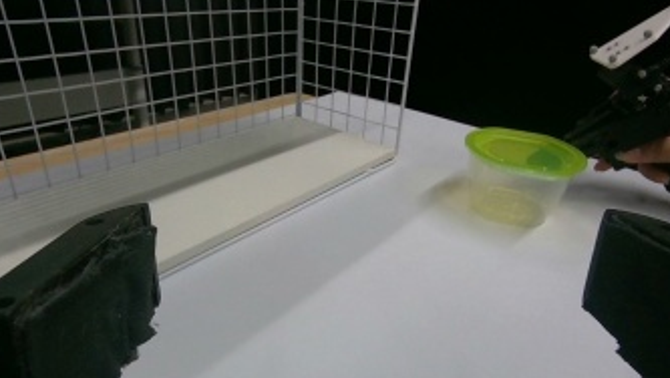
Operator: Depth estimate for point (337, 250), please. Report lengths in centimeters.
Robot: 34.1 cm
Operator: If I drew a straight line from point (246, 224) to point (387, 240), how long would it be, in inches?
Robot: 4.5 in
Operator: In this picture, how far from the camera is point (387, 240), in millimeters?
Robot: 358 mm
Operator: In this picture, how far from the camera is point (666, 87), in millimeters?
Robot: 376 mm
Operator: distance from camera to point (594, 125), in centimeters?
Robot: 43.2 cm
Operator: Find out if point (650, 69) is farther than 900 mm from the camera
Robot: no
